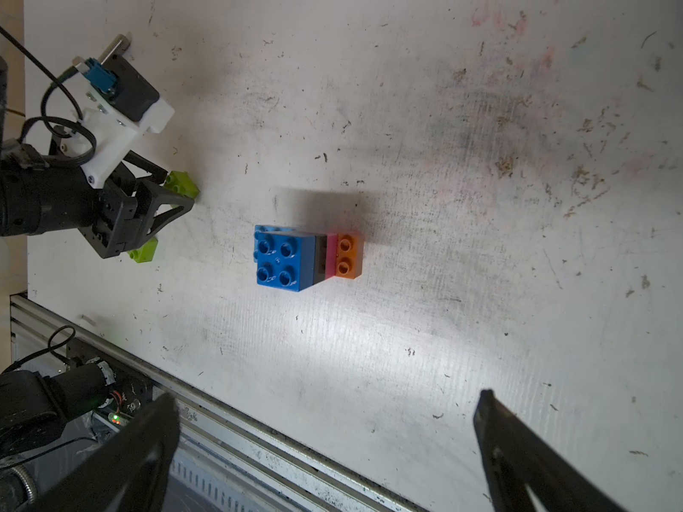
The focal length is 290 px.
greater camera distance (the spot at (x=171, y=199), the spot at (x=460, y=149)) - The spot at (x=171, y=199).
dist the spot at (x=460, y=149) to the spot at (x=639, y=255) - 5.5 in.
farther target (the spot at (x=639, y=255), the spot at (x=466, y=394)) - The spot at (x=466, y=394).
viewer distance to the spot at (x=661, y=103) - 7.8 in.
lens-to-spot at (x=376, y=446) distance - 11.3 in.
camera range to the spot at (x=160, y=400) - 3.5 in.
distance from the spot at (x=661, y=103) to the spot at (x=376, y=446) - 13.1 in.
